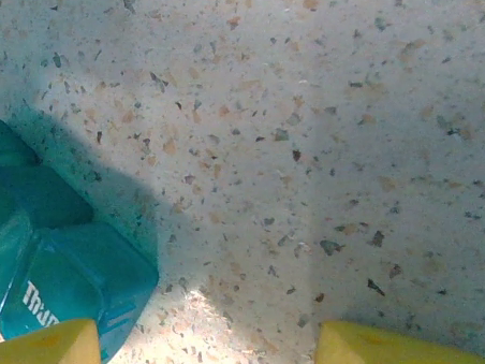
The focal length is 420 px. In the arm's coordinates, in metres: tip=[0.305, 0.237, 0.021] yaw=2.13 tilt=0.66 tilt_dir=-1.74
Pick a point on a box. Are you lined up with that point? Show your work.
Box: at (42, 245)
Going straight down, the gripper lands at: (235, 321)
Error right in the picture ~ -0.044 m
Error up in the picture ~ 0.018 m
Picture right, in the arm's axes = (cos(yaw), sin(yaw)) = (cos(2.13), sin(2.13)) = (-0.531, 0.848)
Picture up, in the arm's axes = (-sin(yaw), cos(yaw)) = (-0.848, -0.531)
Move = error right * picture right + error up * picture up = -0.044 * (-0.531, 0.848) + 0.018 * (-0.848, -0.531) = (0.008, -0.047) m
Goal = tip + move = (0.305, 0.237) + (0.008, -0.047) = (0.313, 0.190) m
Length of the move = sqrt(0.008**2 + (-0.047)**2) = 0.048 m
Lined up (within 0.02 m)? 0.048 >= 0.02, so no
